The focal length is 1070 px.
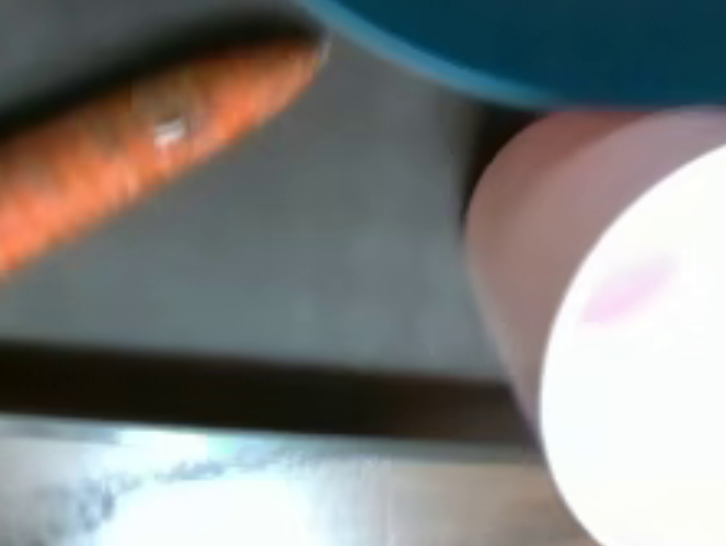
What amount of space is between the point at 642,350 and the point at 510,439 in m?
0.10

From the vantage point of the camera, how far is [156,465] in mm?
248

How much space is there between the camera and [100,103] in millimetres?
205

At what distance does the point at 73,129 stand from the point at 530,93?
0.09m

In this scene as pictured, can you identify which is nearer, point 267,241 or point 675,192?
point 675,192

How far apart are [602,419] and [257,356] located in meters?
0.10

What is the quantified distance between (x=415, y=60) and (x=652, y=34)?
0.05 meters

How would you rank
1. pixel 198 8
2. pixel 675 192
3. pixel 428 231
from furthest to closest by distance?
pixel 428 231, pixel 198 8, pixel 675 192

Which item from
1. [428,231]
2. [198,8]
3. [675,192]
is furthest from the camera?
[428,231]

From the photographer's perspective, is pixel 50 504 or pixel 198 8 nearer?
pixel 198 8

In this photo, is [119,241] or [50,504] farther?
[50,504]

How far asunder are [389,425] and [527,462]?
0.04m

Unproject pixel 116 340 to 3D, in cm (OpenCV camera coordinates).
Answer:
(-5.5, 1.5, 23.4)

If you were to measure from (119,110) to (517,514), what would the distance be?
0.463ft

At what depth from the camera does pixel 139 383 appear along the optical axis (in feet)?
0.78

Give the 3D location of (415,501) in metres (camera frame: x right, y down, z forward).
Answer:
(0.012, 0.055, 0.264)

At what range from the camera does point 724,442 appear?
169 mm

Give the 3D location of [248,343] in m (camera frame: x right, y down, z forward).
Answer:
(-0.026, 0.016, 0.240)

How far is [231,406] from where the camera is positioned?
0.24 metres

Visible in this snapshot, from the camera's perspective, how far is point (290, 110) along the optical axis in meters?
0.22

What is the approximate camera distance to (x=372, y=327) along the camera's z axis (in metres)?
0.24

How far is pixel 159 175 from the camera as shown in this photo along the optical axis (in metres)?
0.21

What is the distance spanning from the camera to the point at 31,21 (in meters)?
0.21
